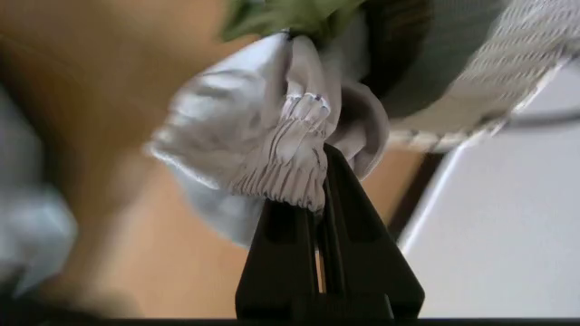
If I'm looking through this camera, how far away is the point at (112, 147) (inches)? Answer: It's 24.1 in away.
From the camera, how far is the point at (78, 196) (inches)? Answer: That's 24.0 in.
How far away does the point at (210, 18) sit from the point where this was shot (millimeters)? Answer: Roughly 619 mm from the viewpoint.
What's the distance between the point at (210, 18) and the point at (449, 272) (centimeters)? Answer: That's roughly 84.6 cm.
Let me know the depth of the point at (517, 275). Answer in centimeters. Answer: Somewhere near 63.0 cm.
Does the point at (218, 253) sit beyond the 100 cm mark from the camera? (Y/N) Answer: N
